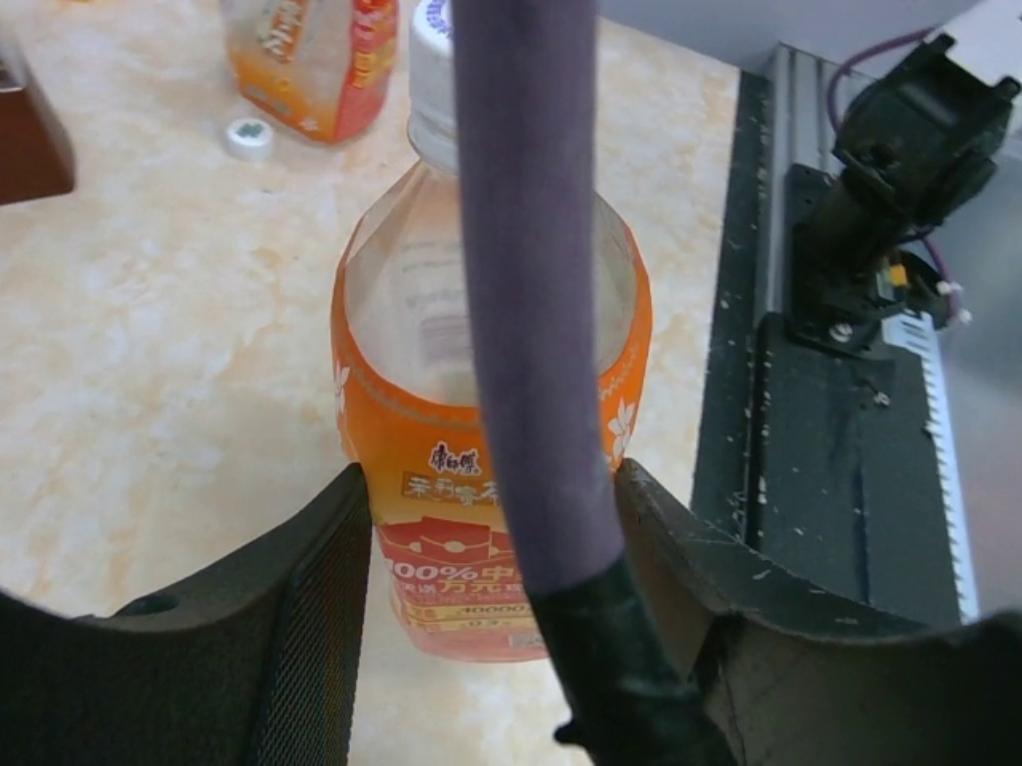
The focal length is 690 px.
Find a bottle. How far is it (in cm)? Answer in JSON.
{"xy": [307, 47], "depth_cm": 42.4}
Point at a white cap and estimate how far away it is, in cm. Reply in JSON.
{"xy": [430, 40], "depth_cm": 10.4}
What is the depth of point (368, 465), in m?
0.14
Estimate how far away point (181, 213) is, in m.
0.42
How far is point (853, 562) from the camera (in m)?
0.38
